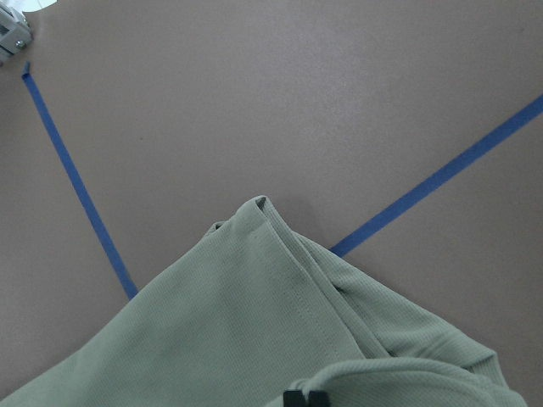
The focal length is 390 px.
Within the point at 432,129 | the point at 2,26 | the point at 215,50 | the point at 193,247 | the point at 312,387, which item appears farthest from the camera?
the point at 2,26

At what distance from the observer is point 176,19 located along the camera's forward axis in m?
0.38

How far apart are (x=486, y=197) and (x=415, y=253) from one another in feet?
0.20

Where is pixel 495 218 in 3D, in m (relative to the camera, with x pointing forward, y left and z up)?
(0.263, -0.149, -0.011)

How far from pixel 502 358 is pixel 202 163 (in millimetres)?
257

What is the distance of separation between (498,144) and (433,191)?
5.5 cm

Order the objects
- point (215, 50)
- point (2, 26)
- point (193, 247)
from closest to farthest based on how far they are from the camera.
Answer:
point (193, 247) < point (215, 50) < point (2, 26)

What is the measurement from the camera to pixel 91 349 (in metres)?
0.32

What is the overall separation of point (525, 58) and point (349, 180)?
15.5 centimetres

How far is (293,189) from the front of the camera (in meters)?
0.31

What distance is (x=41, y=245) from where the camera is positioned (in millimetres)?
358

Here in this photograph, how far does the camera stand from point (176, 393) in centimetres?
28.9

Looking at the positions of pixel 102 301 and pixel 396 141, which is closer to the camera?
pixel 396 141

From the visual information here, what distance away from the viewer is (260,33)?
0.35 meters

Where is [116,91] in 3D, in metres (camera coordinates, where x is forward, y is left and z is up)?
(0.379, 0.151, 0.107)

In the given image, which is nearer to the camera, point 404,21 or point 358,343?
point 358,343

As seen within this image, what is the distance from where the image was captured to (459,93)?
0.955 feet

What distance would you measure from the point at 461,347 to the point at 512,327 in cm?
3.3

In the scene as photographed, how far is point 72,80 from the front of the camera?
399 mm

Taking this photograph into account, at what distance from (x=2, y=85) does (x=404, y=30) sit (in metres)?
0.41

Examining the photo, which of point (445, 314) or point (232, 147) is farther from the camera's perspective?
point (232, 147)

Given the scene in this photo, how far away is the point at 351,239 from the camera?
0.936ft

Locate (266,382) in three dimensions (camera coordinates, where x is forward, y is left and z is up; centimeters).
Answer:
(27.3, 0.4, -12.6)
